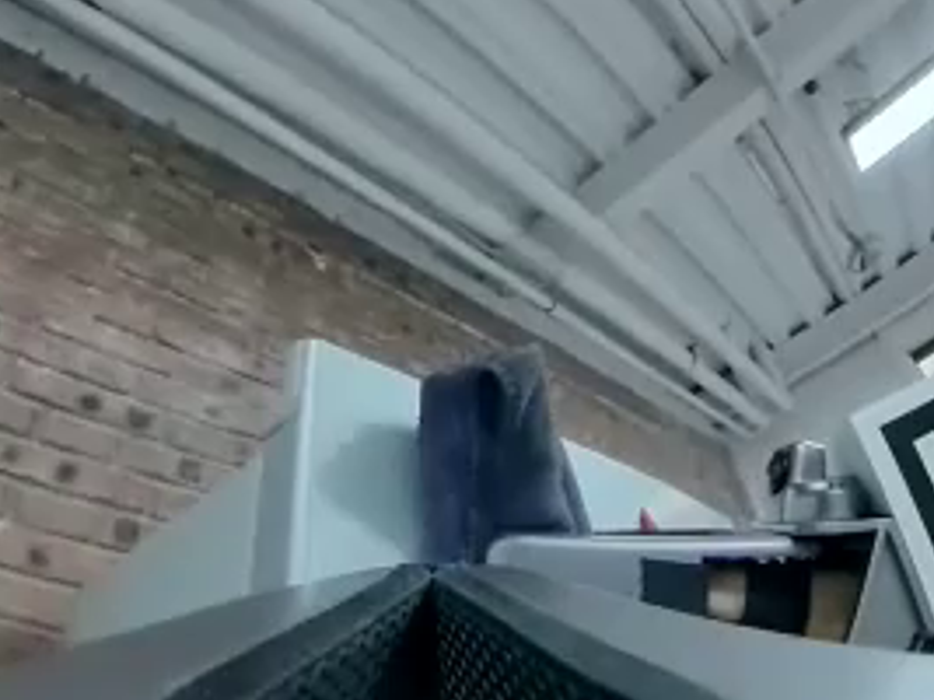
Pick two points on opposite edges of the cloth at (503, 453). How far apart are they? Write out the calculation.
Actual size ≈ 5.7 cm
Endpoints: (418, 477), (560, 438)
Size in pixels = √((560 - 418)² + (477 - 438)²) = 147 px
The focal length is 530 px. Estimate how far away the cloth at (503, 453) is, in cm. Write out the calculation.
Distance = focal length · actual size / size in pixels = 530 · 5.7 / 147 = 20.6 cm
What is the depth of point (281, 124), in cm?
115.5
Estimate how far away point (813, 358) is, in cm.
253.9
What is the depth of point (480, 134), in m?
1.223
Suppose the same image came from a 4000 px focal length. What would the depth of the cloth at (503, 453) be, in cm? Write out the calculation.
Distance = focal length · actual size / size in pixels = 4000 · 5.7 / 147 = 155.1 cm
